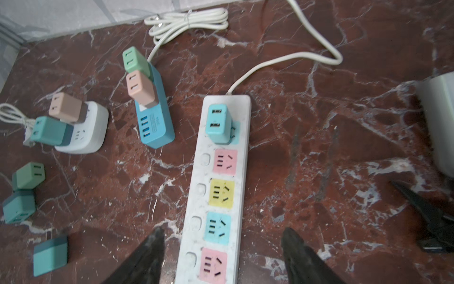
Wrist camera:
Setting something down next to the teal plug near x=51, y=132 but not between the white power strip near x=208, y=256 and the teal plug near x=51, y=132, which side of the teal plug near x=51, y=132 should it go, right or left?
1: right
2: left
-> 2
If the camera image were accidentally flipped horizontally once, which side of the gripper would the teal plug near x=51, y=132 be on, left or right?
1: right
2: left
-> 1
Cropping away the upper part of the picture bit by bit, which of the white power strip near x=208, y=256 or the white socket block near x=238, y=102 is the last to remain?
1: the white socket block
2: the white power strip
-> 2
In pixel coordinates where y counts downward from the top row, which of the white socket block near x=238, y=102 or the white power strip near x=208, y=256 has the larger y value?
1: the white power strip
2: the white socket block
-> 1
